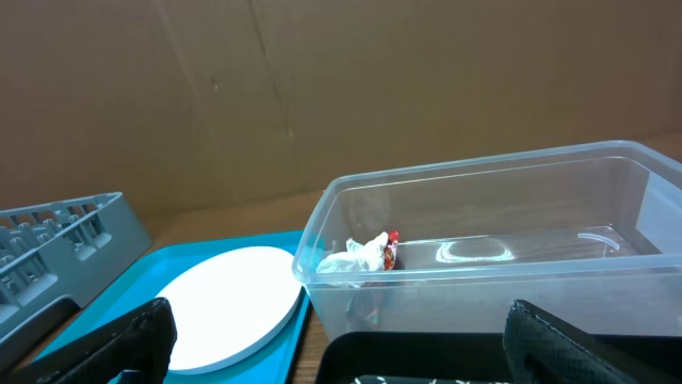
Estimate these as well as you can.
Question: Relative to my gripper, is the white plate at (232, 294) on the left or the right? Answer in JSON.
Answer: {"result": "left"}

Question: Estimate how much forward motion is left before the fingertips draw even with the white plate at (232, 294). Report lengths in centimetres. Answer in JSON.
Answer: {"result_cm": 25.3}

